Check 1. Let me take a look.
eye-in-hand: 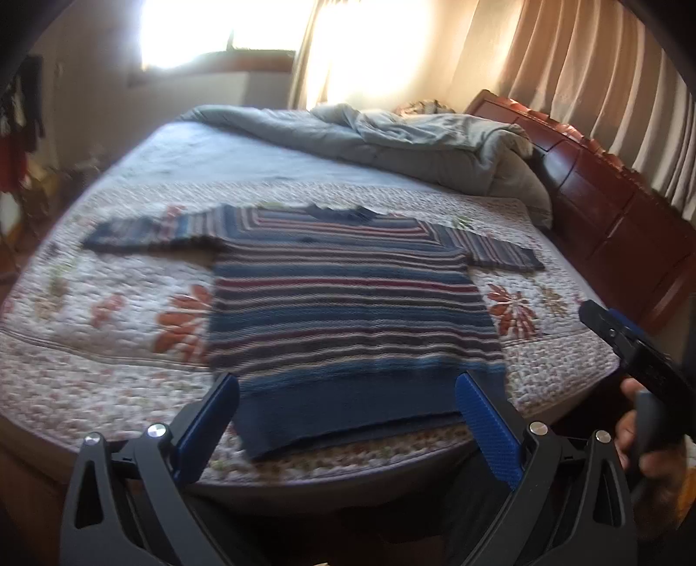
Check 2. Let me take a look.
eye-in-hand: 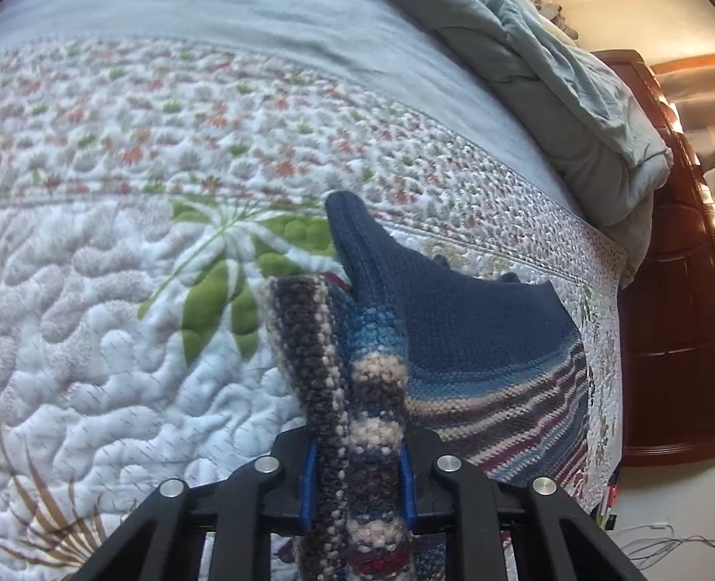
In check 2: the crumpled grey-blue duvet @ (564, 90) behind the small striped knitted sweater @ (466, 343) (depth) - 21 cm
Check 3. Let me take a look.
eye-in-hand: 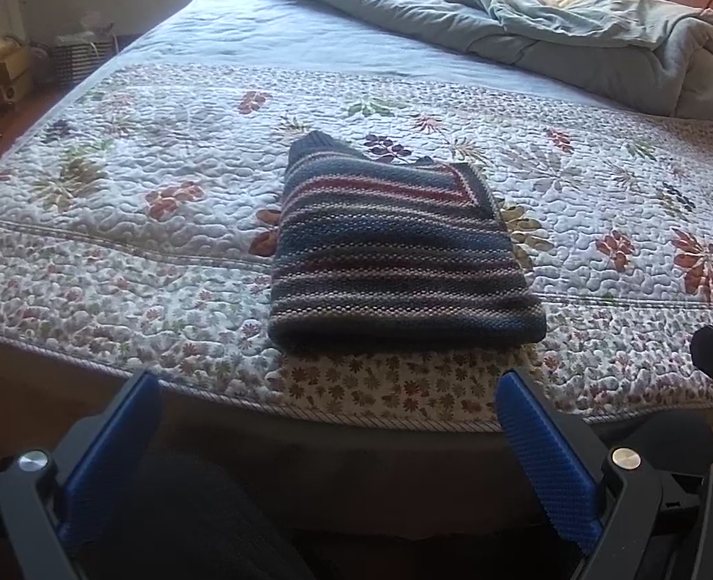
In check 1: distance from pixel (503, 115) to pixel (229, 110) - 163 cm
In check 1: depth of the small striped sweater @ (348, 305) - 44 cm
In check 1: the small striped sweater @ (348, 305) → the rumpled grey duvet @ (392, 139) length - 82 cm
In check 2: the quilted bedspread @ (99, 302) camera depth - 11 cm
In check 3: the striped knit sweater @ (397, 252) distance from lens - 38 cm
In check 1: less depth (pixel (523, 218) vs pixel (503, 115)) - pixel (523, 218)
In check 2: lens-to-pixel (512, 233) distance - 37 cm
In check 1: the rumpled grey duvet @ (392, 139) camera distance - 93 cm
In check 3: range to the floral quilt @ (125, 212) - 45 cm
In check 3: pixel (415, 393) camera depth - 36 cm
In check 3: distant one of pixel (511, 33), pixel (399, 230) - pixel (511, 33)
